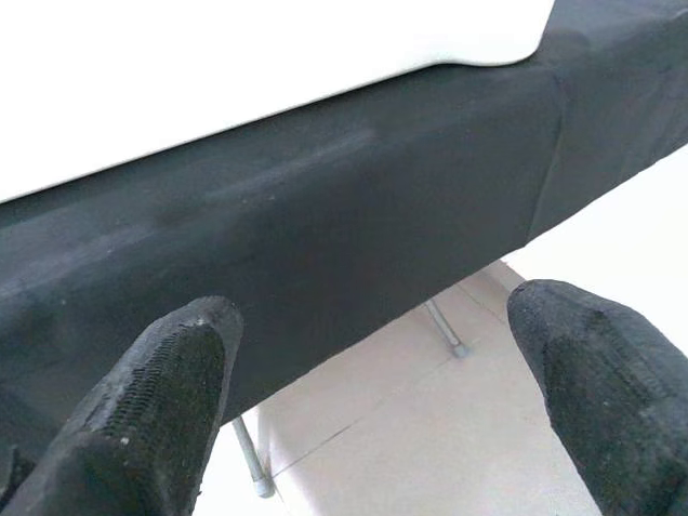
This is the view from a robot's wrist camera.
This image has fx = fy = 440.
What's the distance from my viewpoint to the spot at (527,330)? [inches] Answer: 3.6
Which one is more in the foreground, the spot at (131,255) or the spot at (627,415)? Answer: spot at (627,415)
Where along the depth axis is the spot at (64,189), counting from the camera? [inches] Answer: 6.7
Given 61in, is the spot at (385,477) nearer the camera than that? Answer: yep
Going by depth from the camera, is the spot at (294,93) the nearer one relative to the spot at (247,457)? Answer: yep
